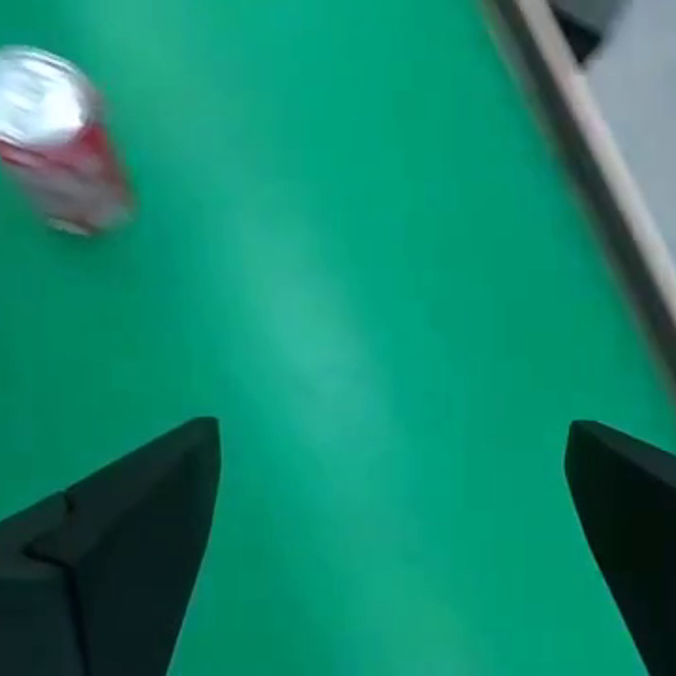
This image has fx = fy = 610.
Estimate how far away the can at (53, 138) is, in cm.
33.7
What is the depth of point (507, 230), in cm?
47.8
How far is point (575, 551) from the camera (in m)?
0.433
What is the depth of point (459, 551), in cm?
42.0
